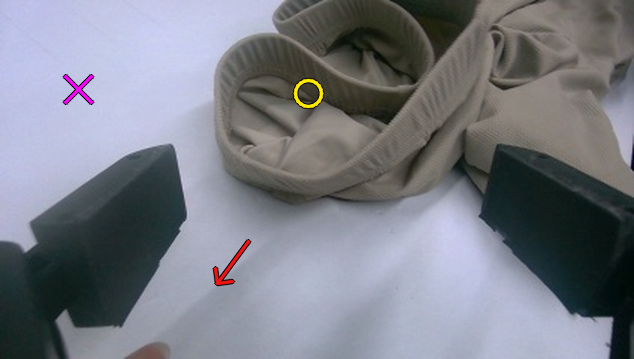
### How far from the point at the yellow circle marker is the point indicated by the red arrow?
Approximately 0.101 metres.

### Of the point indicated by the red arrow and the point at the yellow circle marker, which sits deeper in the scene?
The point at the yellow circle marker.

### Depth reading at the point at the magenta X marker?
Approximately 0.159 metres.

